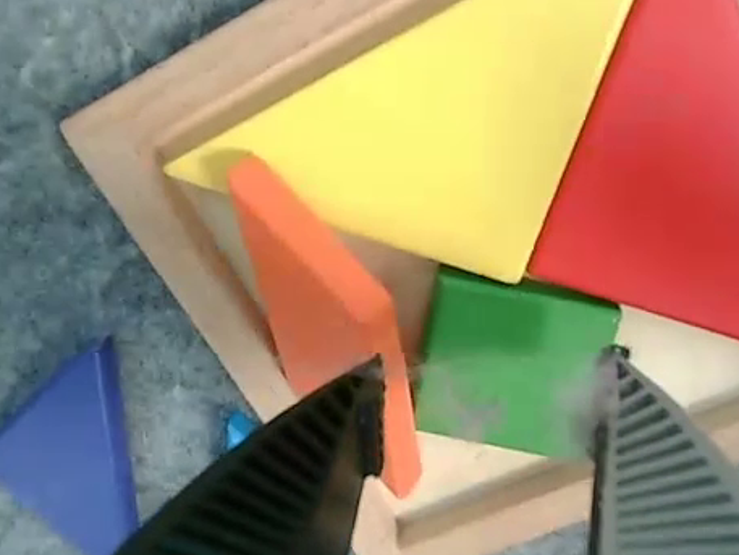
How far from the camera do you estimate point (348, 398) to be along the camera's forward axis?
0.118 meters

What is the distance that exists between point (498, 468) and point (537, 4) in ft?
0.316

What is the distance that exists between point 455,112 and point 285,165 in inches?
1.24

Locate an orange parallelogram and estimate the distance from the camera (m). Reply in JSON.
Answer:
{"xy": [316, 300], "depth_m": 0.121}

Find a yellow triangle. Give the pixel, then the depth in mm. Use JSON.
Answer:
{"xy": [453, 114], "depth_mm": 124}

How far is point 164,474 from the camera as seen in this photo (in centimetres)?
17.2

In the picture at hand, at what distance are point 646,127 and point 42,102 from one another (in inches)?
4.33

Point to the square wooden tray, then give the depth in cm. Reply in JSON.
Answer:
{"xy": [131, 154], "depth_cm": 13.4}

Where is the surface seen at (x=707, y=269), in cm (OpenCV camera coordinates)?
(6.1, -0.1, 13.0)

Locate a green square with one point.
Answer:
(510, 363)

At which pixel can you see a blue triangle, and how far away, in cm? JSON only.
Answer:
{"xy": [57, 445], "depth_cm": 16.0}

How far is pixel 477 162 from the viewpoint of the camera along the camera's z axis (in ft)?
0.415

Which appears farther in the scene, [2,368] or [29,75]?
[2,368]

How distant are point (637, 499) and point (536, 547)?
0.295 feet

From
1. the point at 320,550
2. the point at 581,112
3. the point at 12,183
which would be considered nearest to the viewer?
the point at 320,550

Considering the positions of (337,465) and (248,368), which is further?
(248,368)

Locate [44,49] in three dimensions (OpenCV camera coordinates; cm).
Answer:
(-5.9, -4.2, 13.7)

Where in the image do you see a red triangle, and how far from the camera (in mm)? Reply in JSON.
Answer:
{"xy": [696, 178], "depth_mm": 124}

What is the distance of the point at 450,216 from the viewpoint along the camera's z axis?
0.429 feet

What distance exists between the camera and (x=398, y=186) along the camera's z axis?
0.130 meters

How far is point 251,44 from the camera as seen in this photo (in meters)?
0.124

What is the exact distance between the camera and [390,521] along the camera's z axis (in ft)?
0.541

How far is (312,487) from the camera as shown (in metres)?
0.101
